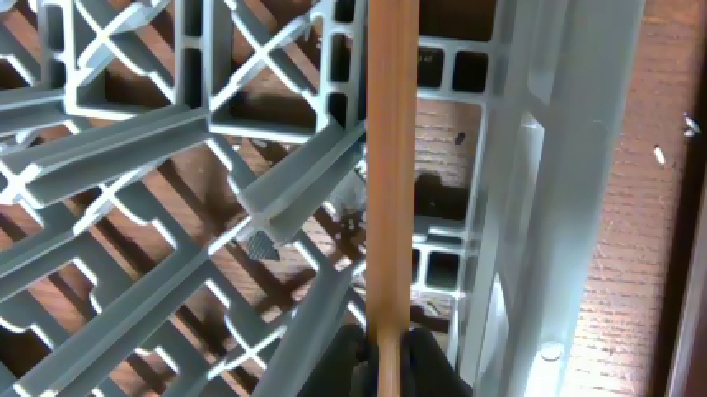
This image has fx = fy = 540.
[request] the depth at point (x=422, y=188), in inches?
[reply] 7.4
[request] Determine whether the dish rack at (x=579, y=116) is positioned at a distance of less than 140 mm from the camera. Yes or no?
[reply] yes
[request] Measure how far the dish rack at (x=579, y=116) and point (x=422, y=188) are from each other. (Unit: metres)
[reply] 0.107
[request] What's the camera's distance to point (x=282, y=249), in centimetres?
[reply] 20.8
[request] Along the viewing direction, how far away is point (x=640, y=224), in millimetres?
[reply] 179
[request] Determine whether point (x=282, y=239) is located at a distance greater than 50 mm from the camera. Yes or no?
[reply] yes
